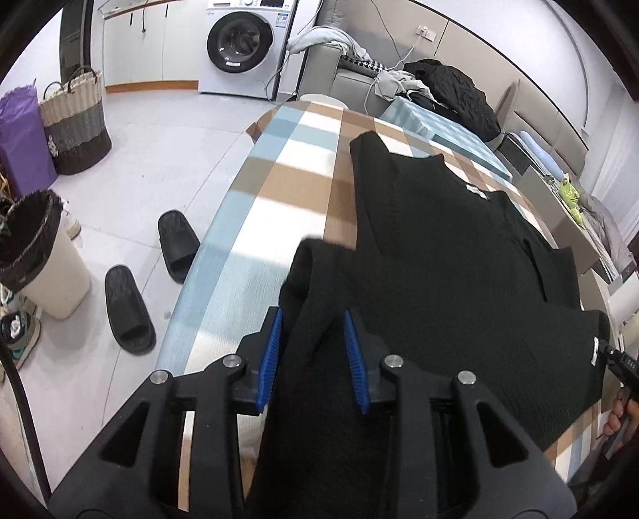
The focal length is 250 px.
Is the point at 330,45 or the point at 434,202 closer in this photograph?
the point at 434,202

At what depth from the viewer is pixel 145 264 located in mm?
661

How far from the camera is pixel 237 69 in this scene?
1.41m

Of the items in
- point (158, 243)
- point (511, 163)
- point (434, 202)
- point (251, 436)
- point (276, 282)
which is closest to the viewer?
point (251, 436)

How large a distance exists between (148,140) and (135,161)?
22.5cm

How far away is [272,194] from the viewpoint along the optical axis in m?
0.24

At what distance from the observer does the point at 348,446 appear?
0.10 metres

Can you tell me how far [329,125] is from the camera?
38.2cm

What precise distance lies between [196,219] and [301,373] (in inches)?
33.19

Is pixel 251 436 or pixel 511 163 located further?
pixel 511 163

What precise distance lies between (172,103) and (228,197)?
192.9 cm

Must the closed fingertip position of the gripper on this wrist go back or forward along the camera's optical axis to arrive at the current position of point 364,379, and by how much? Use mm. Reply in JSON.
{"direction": "back", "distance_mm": 61}

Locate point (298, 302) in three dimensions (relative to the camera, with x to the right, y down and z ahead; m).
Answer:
(-0.010, 0.032, 0.154)

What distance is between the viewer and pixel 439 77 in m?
1.20

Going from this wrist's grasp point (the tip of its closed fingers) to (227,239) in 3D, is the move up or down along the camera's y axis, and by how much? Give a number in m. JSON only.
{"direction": "up", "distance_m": 0.045}

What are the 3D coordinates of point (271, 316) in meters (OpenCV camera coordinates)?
(-0.019, 0.029, 0.108)

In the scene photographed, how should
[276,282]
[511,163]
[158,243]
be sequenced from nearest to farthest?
[276,282] < [158,243] < [511,163]

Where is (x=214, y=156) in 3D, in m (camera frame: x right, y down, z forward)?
(-0.490, -0.470, 1.075)

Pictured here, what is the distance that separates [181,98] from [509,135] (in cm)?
320.1

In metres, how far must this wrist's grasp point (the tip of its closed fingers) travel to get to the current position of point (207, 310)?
0.07

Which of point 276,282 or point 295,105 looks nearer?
point 276,282

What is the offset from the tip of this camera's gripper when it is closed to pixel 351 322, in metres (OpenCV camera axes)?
(0.017, -0.004, -0.027)

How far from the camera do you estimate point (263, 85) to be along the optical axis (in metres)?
1.57

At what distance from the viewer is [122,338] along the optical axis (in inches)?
18.90

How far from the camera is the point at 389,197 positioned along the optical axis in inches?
9.61

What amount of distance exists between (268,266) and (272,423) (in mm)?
114

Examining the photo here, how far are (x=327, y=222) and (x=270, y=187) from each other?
2.71 inches
